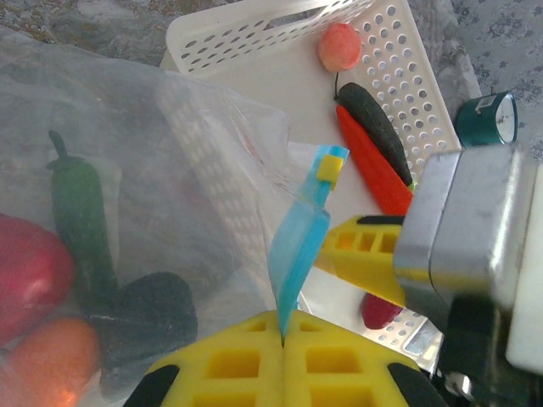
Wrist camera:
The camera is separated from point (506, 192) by 2.9 inches.
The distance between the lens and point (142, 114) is 10.2 inches.
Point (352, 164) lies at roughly 14.8 inches from the camera.
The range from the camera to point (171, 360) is 2.6 inches.
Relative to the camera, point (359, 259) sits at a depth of 6.1 inches.
